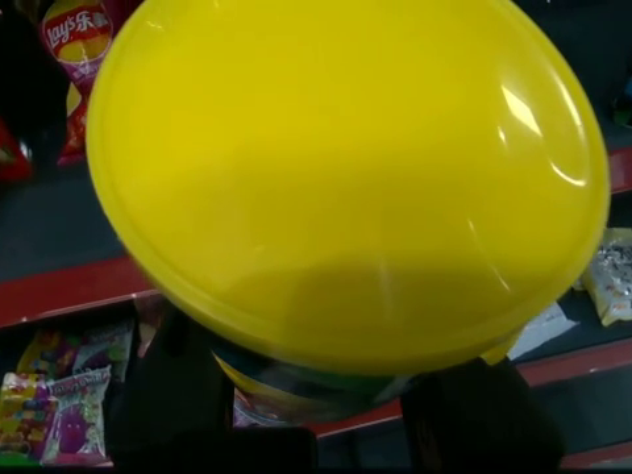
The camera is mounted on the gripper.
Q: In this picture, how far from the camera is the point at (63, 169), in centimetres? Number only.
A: 46.5
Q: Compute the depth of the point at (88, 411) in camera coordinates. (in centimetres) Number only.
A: 64.5
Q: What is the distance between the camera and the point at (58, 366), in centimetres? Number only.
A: 71.8
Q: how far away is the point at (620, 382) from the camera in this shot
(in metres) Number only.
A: 1.075
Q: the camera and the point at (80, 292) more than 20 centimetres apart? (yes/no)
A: yes
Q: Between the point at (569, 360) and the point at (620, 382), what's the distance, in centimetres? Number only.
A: 50.5
